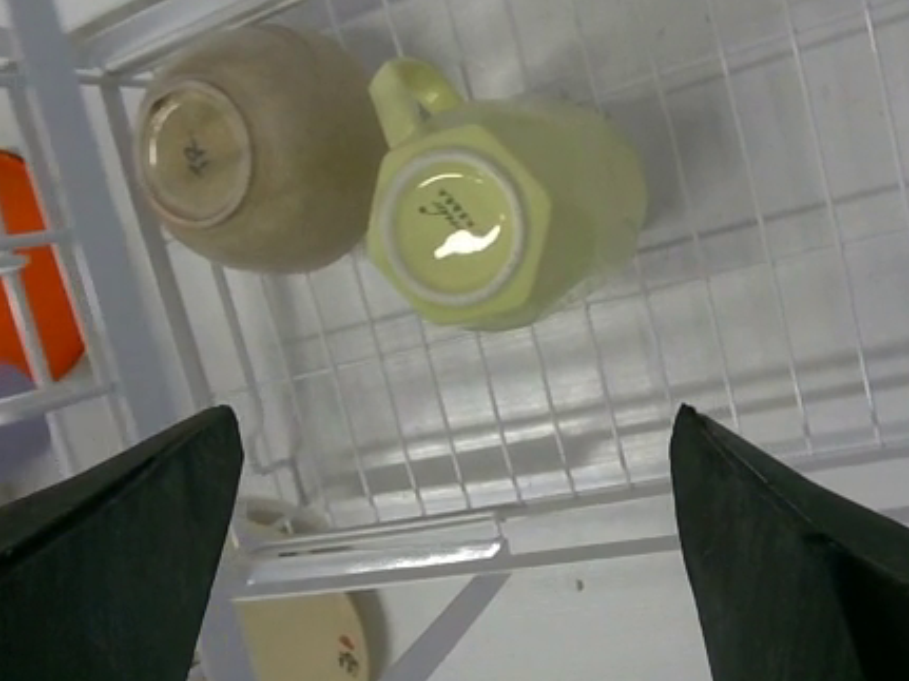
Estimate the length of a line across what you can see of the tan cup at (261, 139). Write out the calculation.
True size ~ 10.4 cm
Edge pixels: (261, 26), (261, 270)
Apparent size = 270 - 26 = 244 px
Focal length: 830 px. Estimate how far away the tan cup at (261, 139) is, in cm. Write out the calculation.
Distance from the camera = focal length * true size / apparent size = 830 * 10.4 / 244 = 35.4 cm
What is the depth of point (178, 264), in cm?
48.4
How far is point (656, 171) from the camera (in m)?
0.380
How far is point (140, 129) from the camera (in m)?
0.344
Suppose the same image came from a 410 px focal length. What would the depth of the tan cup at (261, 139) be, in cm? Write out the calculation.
Distance from the camera = focal length * true size / apparent size = 410 * 10.4 / 244 = 17.5 cm
